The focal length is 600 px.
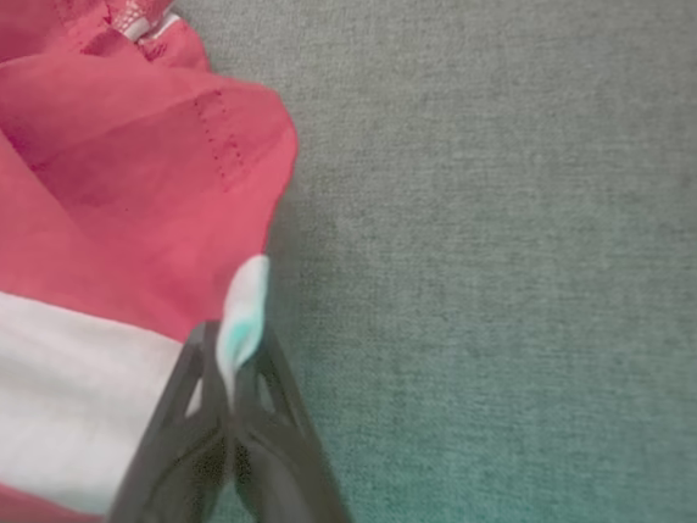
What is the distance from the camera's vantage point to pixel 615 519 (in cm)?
12.6

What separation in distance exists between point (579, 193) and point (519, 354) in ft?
0.140

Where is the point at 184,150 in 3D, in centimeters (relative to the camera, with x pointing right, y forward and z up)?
(-3.8, 13.8, 2.6)

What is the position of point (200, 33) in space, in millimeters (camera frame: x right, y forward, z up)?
(-50, 200, 77)

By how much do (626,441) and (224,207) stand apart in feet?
0.314

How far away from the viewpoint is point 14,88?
14.4cm

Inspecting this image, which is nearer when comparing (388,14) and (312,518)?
(312,518)

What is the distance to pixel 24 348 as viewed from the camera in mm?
107

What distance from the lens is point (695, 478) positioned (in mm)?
128

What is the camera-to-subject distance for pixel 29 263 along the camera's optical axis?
0.380 feet

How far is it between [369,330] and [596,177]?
65 millimetres

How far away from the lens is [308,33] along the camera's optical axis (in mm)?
193

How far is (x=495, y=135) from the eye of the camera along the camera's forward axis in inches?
6.50

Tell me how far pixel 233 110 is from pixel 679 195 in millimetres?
103

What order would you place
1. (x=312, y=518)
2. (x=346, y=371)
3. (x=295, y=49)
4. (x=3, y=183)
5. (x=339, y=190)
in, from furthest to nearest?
(x=295, y=49)
(x=339, y=190)
(x=346, y=371)
(x=3, y=183)
(x=312, y=518)

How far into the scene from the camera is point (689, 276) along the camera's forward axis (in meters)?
0.144

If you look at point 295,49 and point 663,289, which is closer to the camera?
point 663,289

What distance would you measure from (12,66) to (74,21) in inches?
2.25

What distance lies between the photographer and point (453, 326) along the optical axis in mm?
143

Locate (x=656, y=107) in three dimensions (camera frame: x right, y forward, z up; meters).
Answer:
(0.073, 0.164, 0.037)

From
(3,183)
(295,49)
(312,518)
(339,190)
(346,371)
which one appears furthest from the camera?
(295,49)

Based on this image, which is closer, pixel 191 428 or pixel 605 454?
pixel 191 428

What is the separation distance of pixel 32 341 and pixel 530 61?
0.477ft
